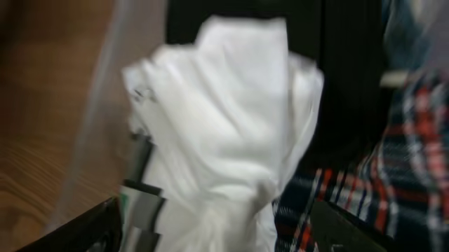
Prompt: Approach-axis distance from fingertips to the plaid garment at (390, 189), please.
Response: 36 millimeters

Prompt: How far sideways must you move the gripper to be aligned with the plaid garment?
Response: right 101 millimeters

